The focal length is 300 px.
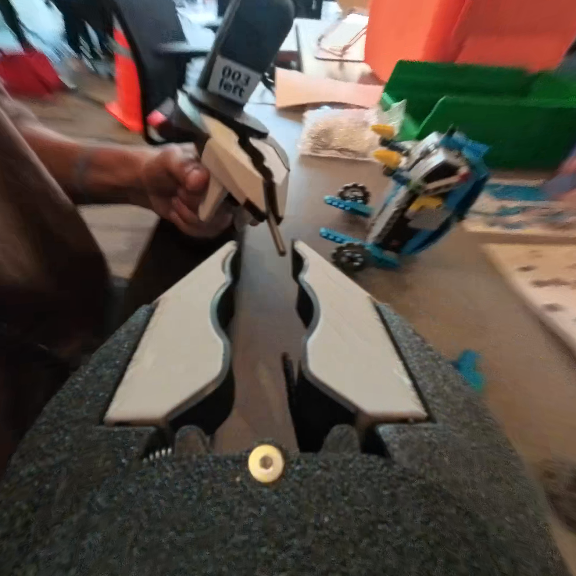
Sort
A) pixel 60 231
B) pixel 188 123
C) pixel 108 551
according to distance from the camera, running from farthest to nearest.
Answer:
pixel 60 231 > pixel 188 123 > pixel 108 551

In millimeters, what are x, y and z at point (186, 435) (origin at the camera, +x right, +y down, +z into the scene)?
(-20, 29, 59)

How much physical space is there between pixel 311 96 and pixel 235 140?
50.9 centimetres

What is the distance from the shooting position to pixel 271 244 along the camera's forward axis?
338mm

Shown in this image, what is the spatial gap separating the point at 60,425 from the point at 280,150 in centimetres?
23.8

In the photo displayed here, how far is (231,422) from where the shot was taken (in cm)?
21.4

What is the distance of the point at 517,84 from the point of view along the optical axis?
22.84 inches

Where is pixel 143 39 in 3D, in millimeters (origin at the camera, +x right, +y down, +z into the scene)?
(-489, -839, 919)

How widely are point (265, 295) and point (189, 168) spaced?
13.4cm

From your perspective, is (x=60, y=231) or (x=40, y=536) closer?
(x=40, y=536)

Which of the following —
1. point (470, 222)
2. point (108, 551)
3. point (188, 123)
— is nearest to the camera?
point (108, 551)

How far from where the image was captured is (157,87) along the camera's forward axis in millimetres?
986

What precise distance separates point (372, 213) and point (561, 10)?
570 mm

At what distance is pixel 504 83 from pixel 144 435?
2.625ft

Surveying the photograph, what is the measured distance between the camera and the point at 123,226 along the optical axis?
1382 millimetres

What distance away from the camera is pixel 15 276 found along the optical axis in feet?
0.653

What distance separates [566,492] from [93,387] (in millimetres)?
268

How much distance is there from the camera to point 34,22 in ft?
9.164

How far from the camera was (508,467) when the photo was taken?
0.059 meters

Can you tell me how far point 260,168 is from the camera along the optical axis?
19.2cm

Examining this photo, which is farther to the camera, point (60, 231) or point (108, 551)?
point (60, 231)

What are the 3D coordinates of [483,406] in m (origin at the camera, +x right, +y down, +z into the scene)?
(0.042, 0.025, 0.069)

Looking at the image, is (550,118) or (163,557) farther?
(550,118)
